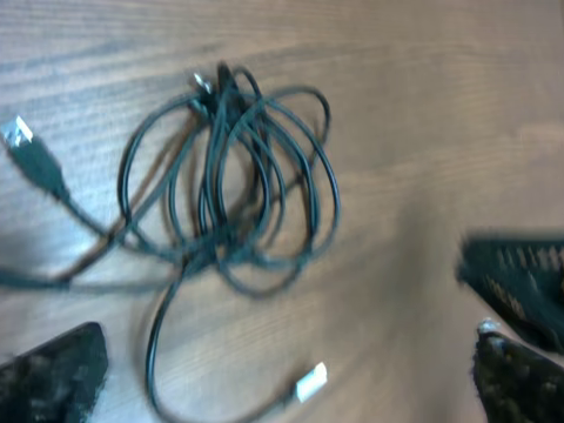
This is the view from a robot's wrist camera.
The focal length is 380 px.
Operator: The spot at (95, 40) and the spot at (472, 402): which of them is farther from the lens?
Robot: the spot at (472, 402)
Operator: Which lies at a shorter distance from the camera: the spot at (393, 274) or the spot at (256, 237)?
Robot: the spot at (256, 237)
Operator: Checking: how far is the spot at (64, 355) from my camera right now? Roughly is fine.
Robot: about 8 centimetres
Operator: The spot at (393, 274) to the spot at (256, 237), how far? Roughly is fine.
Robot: about 16 centimetres
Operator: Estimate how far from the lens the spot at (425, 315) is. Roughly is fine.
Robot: about 41 centimetres
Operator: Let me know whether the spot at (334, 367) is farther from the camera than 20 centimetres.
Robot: yes
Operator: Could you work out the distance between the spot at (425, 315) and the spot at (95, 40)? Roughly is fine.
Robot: about 39 centimetres
